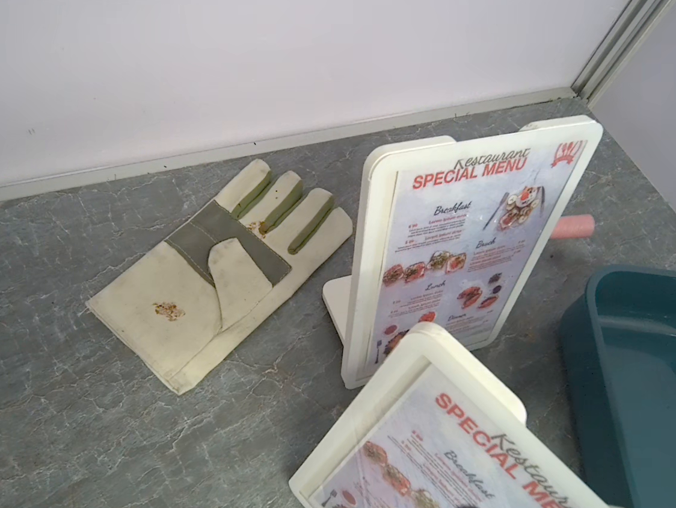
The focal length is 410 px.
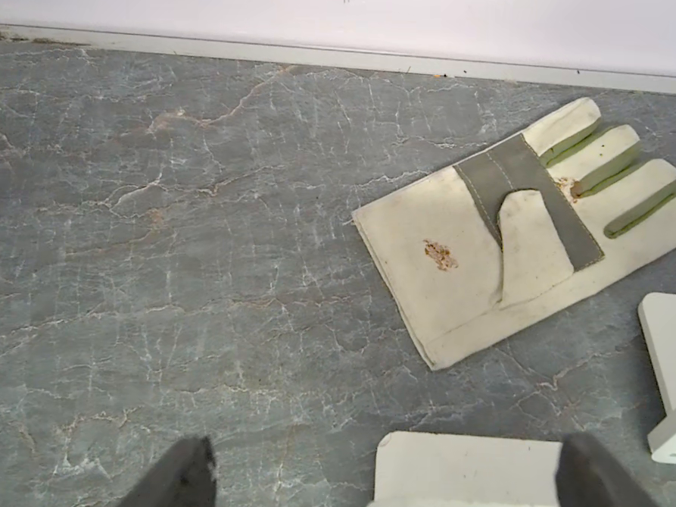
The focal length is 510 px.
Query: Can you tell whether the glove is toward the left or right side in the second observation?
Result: right
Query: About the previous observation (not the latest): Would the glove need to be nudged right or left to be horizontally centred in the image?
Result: right
